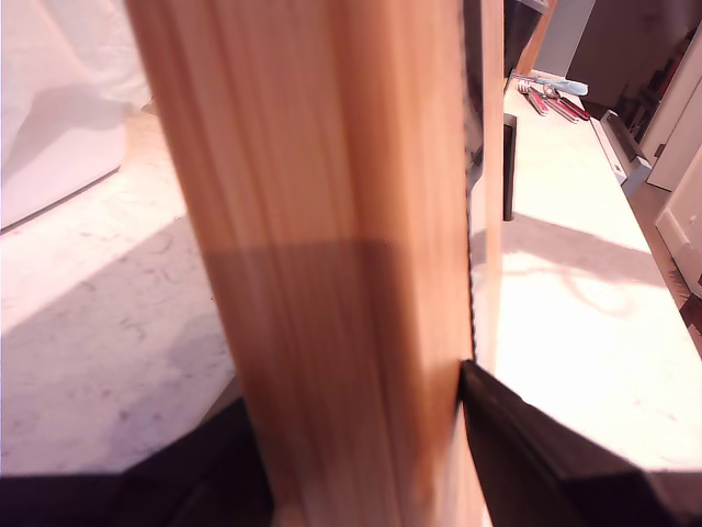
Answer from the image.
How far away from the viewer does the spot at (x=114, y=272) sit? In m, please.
Around 0.288 metres

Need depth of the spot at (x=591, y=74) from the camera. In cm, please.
Around 292.6 centimetres

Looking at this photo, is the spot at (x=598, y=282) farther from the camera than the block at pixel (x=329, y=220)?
Yes

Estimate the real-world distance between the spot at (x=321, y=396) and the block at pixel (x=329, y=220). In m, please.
Around 0.031 metres

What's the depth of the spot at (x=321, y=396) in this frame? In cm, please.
Around 8.2 centimetres

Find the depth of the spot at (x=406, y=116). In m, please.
Around 0.066 metres

